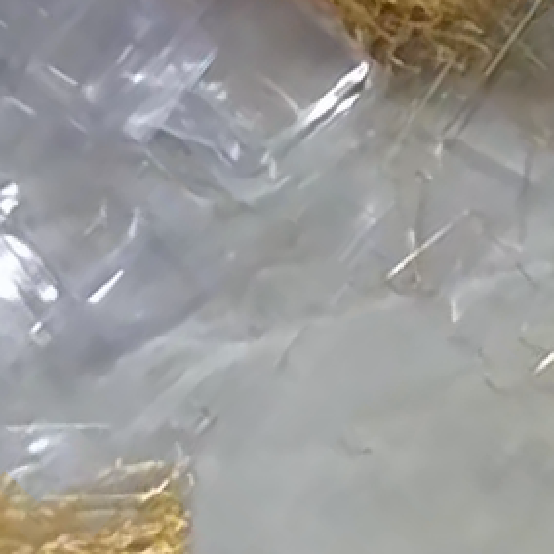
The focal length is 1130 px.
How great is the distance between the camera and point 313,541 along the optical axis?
1.225 ft

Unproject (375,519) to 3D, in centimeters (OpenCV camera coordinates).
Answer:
(3.2, 7.9, 37.7)

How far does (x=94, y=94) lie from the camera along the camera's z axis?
487 mm

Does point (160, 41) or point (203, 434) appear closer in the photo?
point (203, 434)

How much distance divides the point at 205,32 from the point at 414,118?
0.10 metres

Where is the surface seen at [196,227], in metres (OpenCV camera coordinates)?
(-0.033, -0.020, 0.457)

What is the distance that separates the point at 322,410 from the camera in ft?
1.32

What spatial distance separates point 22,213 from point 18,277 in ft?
0.10

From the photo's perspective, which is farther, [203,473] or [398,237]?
[398,237]

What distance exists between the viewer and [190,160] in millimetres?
469

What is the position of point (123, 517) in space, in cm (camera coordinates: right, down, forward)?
(-4.9, 7.7, 37.2)

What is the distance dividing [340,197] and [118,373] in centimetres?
11.6

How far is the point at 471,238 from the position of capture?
444mm

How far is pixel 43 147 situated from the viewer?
0.48 m

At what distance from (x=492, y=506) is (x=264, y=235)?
0.462ft

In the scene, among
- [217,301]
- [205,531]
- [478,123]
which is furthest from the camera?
[478,123]

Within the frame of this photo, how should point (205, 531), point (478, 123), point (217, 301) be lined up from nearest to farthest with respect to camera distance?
point (205, 531) → point (217, 301) → point (478, 123)

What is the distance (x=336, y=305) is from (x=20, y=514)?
0.14 metres

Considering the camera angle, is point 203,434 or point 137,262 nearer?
point 203,434

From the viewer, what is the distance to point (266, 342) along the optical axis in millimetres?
423

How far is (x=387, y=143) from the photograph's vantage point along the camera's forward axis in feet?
1.57

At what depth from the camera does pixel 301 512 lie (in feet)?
1.25

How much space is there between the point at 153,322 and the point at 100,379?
0.03 meters
